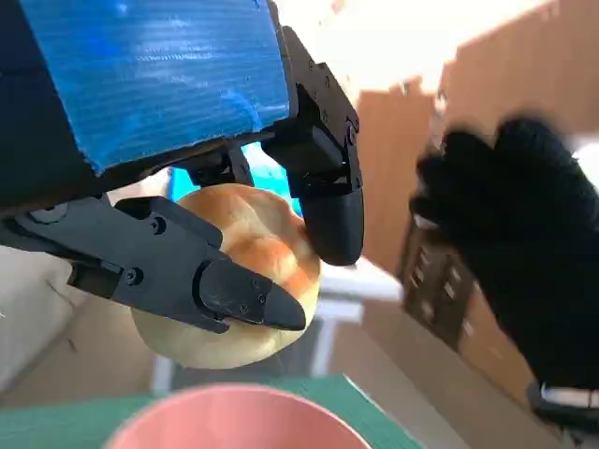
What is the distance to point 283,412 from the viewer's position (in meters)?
0.334

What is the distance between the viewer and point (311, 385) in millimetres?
538

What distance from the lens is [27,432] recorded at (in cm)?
33.7

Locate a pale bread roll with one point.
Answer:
(208, 347)

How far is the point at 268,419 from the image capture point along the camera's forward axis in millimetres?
331

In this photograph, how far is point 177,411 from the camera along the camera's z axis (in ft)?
0.966

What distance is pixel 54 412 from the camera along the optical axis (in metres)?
0.367

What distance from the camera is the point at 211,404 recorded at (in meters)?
0.316
